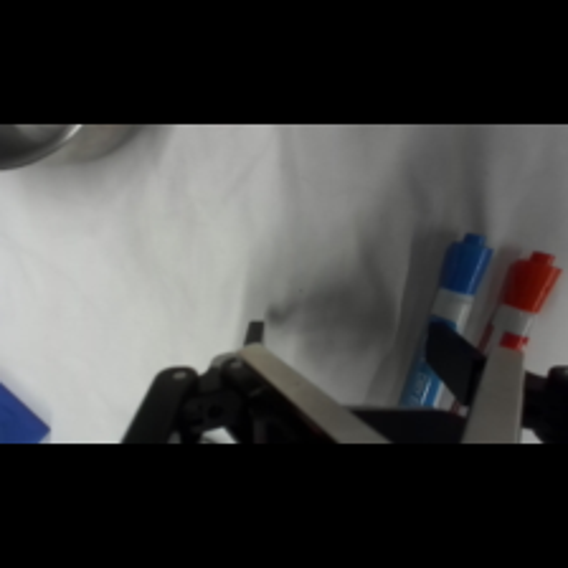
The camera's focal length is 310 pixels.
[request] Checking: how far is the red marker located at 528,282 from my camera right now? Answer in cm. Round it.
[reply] 15 centimetres
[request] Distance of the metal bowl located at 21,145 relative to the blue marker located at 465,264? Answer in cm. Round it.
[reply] 24 centimetres
